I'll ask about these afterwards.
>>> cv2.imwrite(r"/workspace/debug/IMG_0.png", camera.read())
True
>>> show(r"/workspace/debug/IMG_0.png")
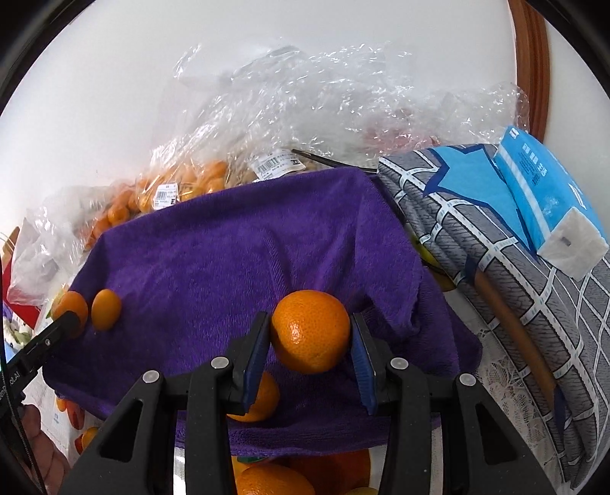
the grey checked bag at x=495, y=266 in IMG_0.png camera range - 103 millimeters
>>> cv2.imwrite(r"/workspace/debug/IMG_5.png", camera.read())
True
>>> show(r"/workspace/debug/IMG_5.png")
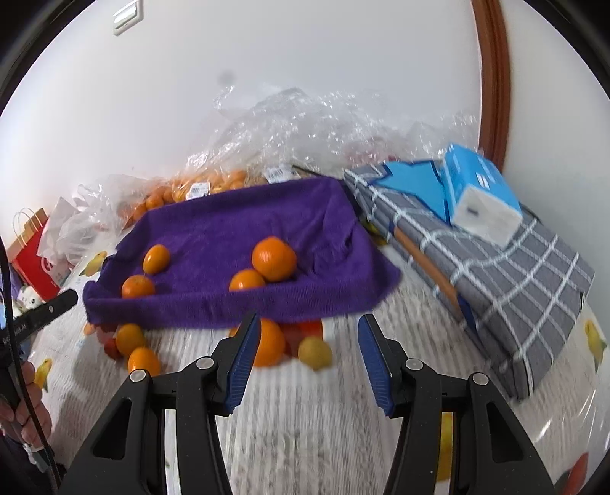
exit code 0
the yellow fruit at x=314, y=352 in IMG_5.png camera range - 159 millimeters
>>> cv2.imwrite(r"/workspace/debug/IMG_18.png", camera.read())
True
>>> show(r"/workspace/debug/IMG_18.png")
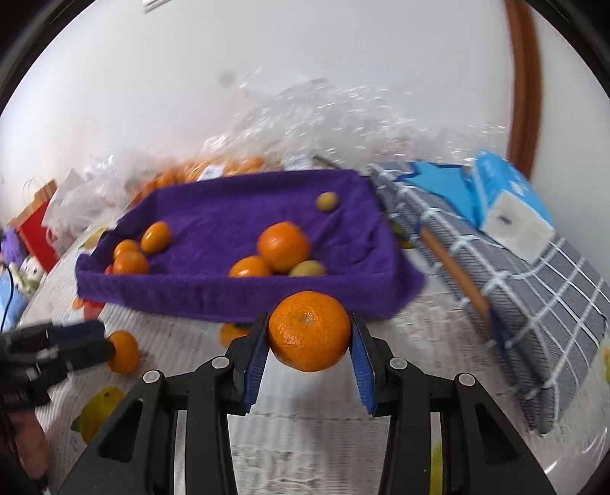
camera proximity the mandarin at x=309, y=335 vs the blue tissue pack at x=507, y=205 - The mandarin
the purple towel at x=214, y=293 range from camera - 157 millimeters
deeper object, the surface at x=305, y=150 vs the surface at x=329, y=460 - The surface at x=305, y=150
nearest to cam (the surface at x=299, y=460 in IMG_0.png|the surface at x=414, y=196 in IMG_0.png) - The surface at x=299, y=460 in IMG_0.png
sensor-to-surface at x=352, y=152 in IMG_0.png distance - 237 millimeters
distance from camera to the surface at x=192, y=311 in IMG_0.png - 163 millimeters
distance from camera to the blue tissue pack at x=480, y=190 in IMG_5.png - 188 millimeters
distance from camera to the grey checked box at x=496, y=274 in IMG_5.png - 175 millimeters
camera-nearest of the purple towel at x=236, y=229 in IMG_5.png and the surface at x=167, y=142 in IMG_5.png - The purple towel at x=236, y=229 in IMG_5.png
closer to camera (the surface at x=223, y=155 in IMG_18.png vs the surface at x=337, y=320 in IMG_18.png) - The surface at x=337, y=320 in IMG_18.png
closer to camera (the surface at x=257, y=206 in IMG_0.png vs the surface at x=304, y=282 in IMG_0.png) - The surface at x=304, y=282 in IMG_0.png
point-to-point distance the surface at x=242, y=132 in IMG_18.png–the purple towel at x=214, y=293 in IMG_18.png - 364 millimeters
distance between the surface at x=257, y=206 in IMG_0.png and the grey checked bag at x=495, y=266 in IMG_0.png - 205 millimeters
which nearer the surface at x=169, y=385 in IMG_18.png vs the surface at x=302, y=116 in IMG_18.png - The surface at x=169, y=385 in IMG_18.png
